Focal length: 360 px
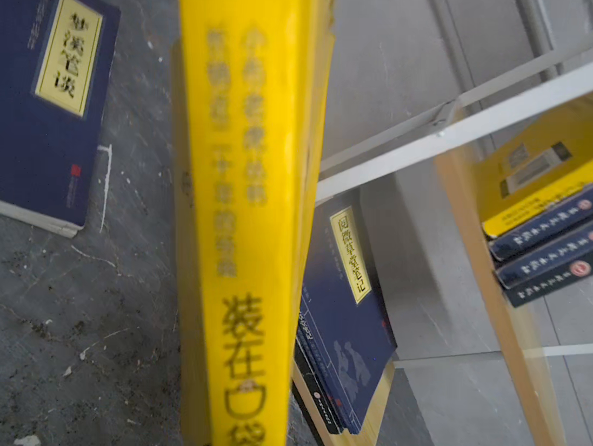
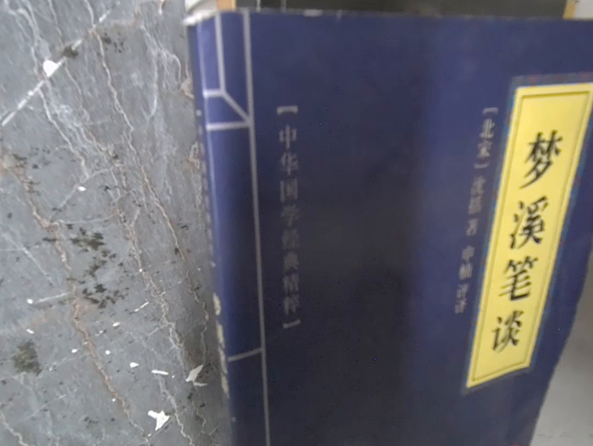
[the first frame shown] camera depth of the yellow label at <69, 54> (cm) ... 25
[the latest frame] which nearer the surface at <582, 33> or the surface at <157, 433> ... surface at <582, 33>
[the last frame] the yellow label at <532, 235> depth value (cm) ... 13
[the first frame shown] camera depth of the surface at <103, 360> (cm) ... 22
